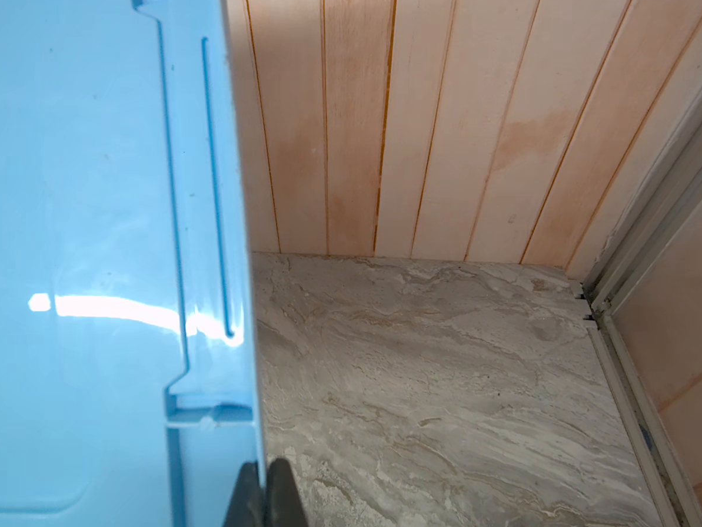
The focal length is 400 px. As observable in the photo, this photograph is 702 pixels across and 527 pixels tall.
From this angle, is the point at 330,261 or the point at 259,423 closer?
the point at 259,423

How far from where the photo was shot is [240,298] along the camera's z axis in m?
0.097

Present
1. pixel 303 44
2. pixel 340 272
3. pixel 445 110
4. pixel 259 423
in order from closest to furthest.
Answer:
pixel 259 423
pixel 303 44
pixel 445 110
pixel 340 272

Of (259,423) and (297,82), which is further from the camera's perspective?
(297,82)

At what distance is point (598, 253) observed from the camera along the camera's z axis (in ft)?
1.874

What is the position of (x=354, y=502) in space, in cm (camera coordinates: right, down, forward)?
(-0.1, 21.1, 38.6)

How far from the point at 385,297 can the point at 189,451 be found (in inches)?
17.82

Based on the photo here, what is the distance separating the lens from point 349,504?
0.384 meters

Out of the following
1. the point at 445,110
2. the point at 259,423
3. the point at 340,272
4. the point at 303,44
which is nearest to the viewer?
the point at 259,423

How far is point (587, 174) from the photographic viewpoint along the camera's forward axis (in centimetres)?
49.7

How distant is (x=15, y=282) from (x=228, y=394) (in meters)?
0.074

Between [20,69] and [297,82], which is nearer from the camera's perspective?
[20,69]

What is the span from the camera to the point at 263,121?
17.89 inches

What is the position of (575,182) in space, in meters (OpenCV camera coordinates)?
(0.239, -0.085, 0.505)

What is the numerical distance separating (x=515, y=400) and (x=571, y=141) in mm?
260

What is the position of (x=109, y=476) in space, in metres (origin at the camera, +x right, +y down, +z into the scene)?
(-0.068, 0.056, 0.099)

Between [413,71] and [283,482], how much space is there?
0.412 meters

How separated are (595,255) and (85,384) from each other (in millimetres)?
602

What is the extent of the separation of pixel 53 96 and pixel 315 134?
1.250 ft

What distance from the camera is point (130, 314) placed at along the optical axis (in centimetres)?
10.0

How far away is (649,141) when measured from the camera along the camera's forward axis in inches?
18.51

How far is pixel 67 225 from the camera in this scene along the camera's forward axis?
0.101 meters

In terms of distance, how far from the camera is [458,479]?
1.339 feet
